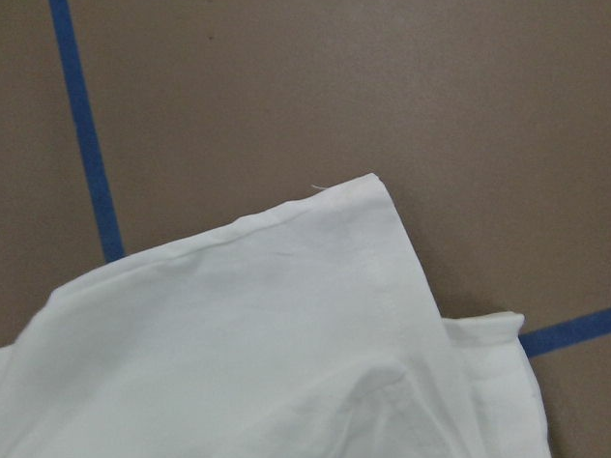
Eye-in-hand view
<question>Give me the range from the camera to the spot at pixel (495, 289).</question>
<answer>19.2 cm</answer>
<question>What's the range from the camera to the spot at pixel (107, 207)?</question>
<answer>21.5 cm</answer>
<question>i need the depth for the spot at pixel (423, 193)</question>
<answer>20.2 cm</answer>
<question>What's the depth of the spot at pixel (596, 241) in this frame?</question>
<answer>19.1 cm</answer>
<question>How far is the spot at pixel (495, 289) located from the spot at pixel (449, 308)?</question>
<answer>2.2 cm</answer>
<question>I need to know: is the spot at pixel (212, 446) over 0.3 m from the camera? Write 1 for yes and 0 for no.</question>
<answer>0</answer>
